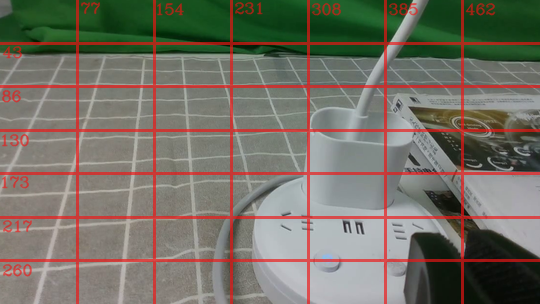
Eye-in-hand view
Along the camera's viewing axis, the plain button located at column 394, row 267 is 26.8 cm out.
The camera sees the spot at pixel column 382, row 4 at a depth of 62.3 cm.
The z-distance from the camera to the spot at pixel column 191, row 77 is 54.5 cm.
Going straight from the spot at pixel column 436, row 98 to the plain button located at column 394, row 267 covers 24.9 cm.
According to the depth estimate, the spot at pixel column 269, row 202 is 31.5 cm from the camera.
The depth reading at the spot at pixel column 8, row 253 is 29.7 cm.
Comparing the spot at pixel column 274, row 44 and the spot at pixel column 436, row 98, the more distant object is the spot at pixel column 274, row 44.
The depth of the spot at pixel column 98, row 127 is 43.3 cm.
